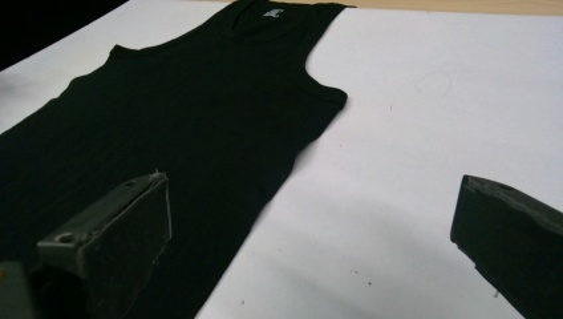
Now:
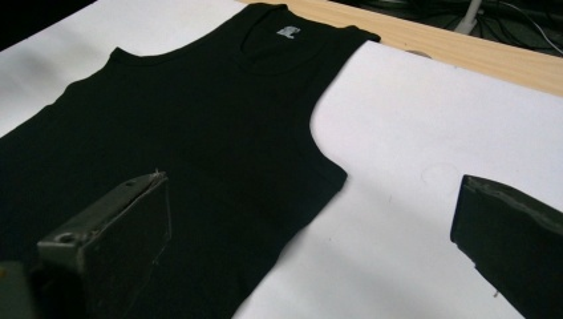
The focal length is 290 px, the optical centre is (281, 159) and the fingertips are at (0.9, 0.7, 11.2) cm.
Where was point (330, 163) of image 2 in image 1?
[329, 89]
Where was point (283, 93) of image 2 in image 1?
[276, 52]
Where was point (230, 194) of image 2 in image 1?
[239, 127]
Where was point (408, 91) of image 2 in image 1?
[389, 33]
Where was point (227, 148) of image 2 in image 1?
[230, 97]
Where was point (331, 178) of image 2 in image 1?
[332, 99]
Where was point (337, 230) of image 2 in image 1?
[346, 138]
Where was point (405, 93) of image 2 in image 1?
[387, 35]
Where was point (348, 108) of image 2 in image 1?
[338, 53]
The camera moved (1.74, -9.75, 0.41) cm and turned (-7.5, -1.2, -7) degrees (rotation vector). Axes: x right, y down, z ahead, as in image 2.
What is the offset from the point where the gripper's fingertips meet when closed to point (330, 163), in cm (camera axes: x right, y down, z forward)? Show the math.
In image 1: (329, 89)
Lens distortion: small
With the camera's turn undone = (329, 89) rotated by (7.5, 1.2, 7) degrees = (348, 54)
Parallax in y = 54 - 163 = -109 px
Pixels from centre = 54 - 159 = -105 px
Depth = (focal length * move down - pixels from centre * move ahead) / parallax = (290 * (-9.75) - (-105) * 0.41) / (-109) = (-2827.5 - (-43.05)) / (-109) = -2784.45 / (-109) = 25.5 cm
Right of the camera = (x - centre x) * depth / focal length = (330 - 281) * 25.5 / 290 = 4.3 cm
Down from the camera = (y - centre y) * depth / focal length = (163 - 159) * 25.5 / 290 = 0.4 cm
Offset = (right, down, depth) - fingertips = (4.3, 0.4, 25.5) - (0.9, 0.7, 11.2) = (3.4, -0.3, 14.3) cm
If I closed now, would that point be between the fingertips? no
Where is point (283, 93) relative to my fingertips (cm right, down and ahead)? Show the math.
In image 1: (276, 52)
Lens distortion: small
With the camera's turn undone = (276, 52) rotated by (7.5, 1.2, 7) degrees = (298, 7)
Parallax in y = 7 - 93 = -86 px
Pixels from centre = 7 - 159 = -152 px
Depth = (focal length * move down - pixels from centre * move ahead) / parallax = (290 * (-9.75) - (-152) * 0.41) / (-86) = (-2827.5 - (-62.32)) / (-86) = -2765.18 / (-86) = 32.2 cm
Right of the camera = (x - centre x) * depth / focal length = (283 - 281) * 32.2 / 290 = 0.2 cm
Down from the camera = (y - centre y) * depth / focal length = (93 - 159) * 32.2 / 290 = -7.3 cm
Offset = (right, down, depth) - fingertips = (0.2, -7.3, 32.2) - (0.9, 0.7, 11.2) = (-0.7, -8.0, 21.0) cm
If I closed now, would that point be between the fingertips? no
